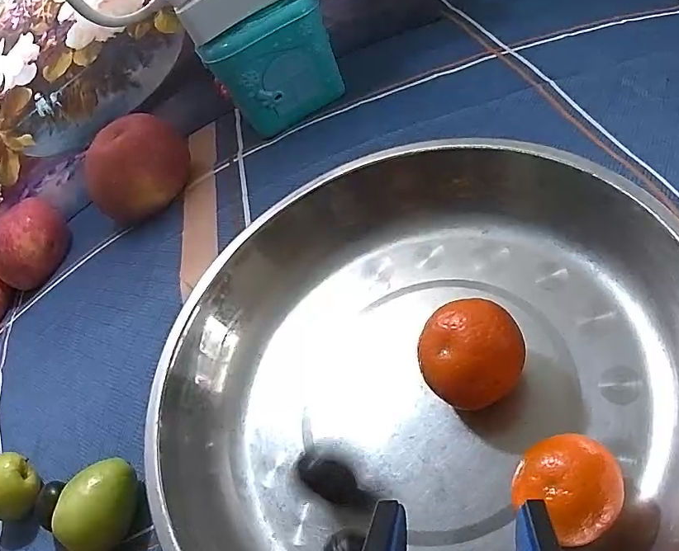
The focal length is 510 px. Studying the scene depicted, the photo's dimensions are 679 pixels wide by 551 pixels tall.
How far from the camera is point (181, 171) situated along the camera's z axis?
0.341 meters

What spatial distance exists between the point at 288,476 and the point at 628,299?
156mm

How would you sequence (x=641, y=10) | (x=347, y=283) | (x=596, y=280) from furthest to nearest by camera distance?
1. (x=641, y=10)
2. (x=347, y=283)
3. (x=596, y=280)

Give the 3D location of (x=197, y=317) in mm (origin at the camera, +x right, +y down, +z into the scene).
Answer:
(-66, 17, 226)

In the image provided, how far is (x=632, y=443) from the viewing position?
148 mm

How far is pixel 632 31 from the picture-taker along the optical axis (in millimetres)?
305

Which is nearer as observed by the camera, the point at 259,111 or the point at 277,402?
the point at 277,402

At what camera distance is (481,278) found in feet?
0.706

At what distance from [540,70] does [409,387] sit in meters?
0.232

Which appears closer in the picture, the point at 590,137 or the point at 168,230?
the point at 590,137

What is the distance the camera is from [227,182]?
329mm

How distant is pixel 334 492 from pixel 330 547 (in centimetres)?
2.2

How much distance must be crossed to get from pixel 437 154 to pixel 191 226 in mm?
163

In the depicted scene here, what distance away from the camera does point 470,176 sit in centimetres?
22.6

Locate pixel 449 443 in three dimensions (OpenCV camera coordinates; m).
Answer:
(0.040, 0.062, 0.177)

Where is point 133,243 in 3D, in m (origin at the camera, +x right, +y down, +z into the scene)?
(-0.145, -0.028, 0.336)

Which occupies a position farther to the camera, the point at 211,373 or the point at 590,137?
the point at 590,137

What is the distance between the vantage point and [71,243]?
0.392 meters

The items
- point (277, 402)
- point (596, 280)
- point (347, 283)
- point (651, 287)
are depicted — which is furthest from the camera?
point (347, 283)

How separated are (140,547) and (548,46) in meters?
0.391

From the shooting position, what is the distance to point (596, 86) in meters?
0.272

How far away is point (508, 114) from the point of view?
278 millimetres

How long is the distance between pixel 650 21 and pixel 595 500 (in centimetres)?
36.9
